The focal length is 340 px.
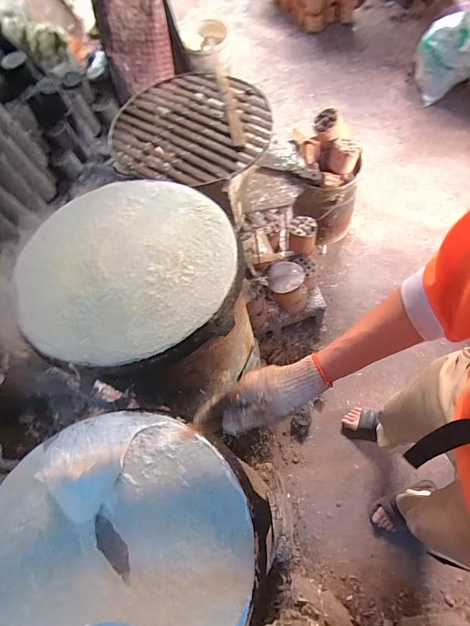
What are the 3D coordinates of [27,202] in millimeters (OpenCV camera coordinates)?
(-847, -440, 1623)

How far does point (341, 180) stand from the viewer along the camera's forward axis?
130.7 cm

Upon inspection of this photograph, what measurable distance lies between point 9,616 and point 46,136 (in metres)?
1.82

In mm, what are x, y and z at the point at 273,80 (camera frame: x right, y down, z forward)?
(251, -1343, 2215)

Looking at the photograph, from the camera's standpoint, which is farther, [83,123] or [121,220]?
[83,123]

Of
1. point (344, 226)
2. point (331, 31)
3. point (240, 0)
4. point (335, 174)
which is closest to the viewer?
point (335, 174)

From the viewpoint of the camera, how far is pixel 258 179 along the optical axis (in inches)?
38.03

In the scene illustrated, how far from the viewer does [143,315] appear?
1.811 ft

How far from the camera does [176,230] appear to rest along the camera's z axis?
2.049 ft

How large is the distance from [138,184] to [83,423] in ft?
1.46

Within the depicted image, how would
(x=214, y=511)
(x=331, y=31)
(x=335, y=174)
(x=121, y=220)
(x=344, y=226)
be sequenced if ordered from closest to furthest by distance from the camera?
(x=214, y=511) < (x=121, y=220) < (x=335, y=174) < (x=344, y=226) < (x=331, y=31)

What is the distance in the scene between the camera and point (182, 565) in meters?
0.38

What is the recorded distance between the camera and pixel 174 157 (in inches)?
33.67

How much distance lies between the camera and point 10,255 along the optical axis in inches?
60.98

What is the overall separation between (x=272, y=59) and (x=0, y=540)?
2.59 meters

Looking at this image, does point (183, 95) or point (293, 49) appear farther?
point (293, 49)

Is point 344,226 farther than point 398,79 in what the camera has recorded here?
No

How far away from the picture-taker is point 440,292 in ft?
1.09

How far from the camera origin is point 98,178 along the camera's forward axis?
6.023ft

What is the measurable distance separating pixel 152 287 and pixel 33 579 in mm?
416

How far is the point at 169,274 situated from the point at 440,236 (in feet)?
4.48

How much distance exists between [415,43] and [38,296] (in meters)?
2.19

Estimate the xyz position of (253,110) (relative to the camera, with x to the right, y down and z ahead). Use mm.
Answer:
(56, -480, 905)
